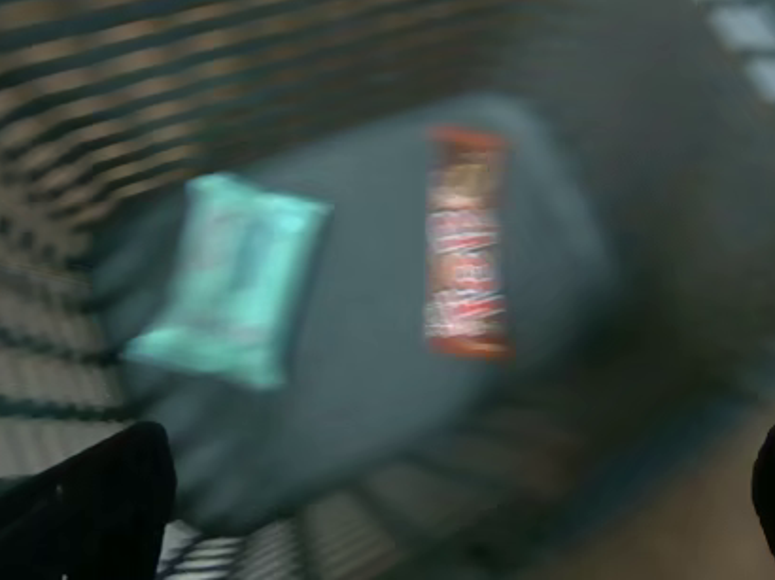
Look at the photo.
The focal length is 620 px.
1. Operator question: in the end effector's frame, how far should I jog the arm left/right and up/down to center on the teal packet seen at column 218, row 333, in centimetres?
left 15.1 cm / down 14.9 cm
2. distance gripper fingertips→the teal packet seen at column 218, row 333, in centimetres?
32.5 cm
